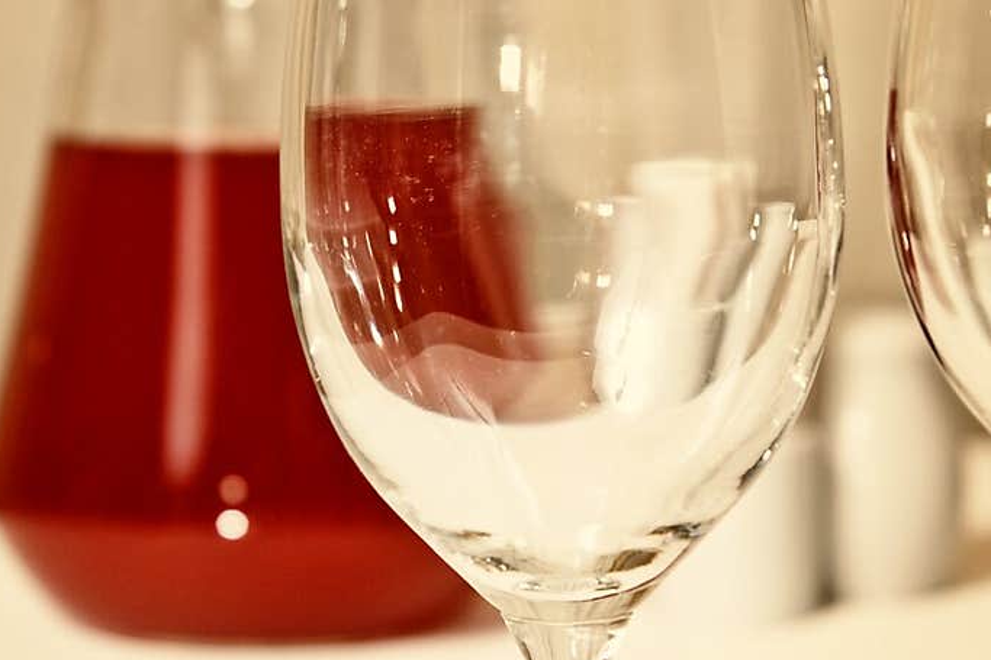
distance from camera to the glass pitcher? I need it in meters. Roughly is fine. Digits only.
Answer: 0.88
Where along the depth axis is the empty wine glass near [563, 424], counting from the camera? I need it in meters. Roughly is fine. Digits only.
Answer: 0.54
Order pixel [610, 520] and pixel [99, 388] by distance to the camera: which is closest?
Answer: pixel [610, 520]
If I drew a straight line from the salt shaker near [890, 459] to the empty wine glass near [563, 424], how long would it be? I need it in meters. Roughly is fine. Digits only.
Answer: 0.37
